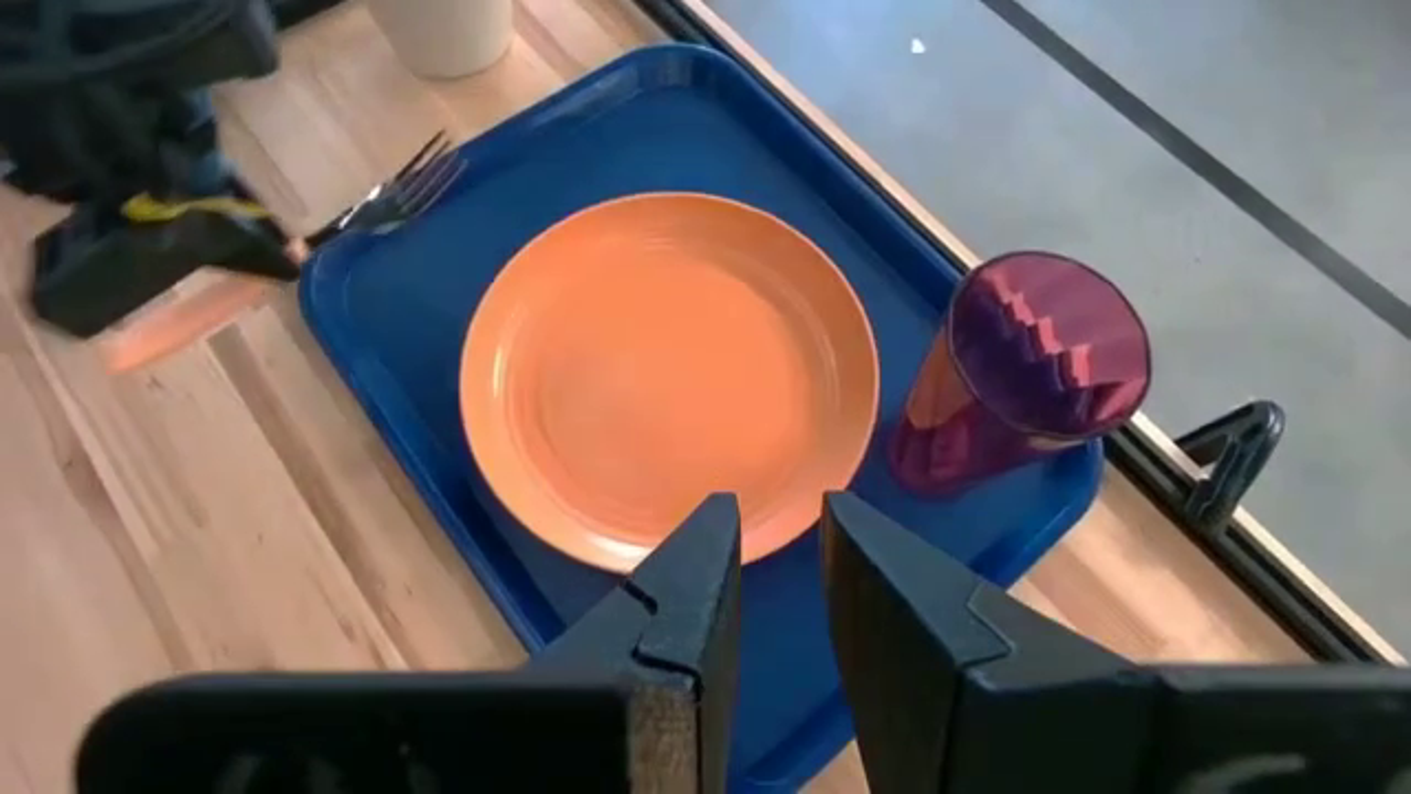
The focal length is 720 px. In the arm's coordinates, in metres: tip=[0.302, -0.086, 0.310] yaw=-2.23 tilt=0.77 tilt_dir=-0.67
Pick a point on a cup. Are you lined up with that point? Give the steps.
Cup: at (1037, 371)
Going straight down, the gripper lands at: (734, 661)
Error right in the picture: about 0.126 m
Error up in the picture: about 0.107 m
Picture right, in the arm's axes = (cos(yaw), sin(yaw)) = (cos(-2.23), sin(-2.23)) = (-0.612, -0.790)
Picture up, in the arm's axes = (-sin(yaw), cos(yaw)) = (0.790, -0.612)
Move = error right * picture right + error up * picture up = 0.126 * (-0.612, -0.790) + 0.107 * (0.790, -0.612) = (0.007, -0.165) m
Target = tip + move = (0.302, -0.086) + (0.007, -0.165) = (0.309, -0.251) m
Distance to move = sqrt(0.007^2 + (-0.165)^2) = 0.165 m
Lined up (within 0.02 m)? 0.165 >= 0.02, so no
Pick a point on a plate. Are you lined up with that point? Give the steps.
Plate: at (669, 356)
Going straight down, the gripper lands at: (734, 661)
Error right in the picture: about -0.042 m
Error up in the picture: about 0.185 m
Picture right, in the arm's axes = (cos(yaw), sin(yaw)) = (cos(-2.23), sin(-2.23)) = (-0.612, -0.790)
Picture up, in the arm's axes = (-sin(yaw), cos(yaw)) = (0.790, -0.612)
Move = error right * picture right + error up * picture up = -0.042 * (-0.612, -0.790) + 0.185 * (0.790, -0.612) = (0.172, -0.080) m
Target = tip + move = (0.302, -0.086) + (0.172, -0.080) = (0.474, -0.166) m
Distance to move = sqrt(0.172^2 + (-0.080)^2) = 0.190 m
Lined up (within 0.02 m)? 0.190 >= 0.02, so no
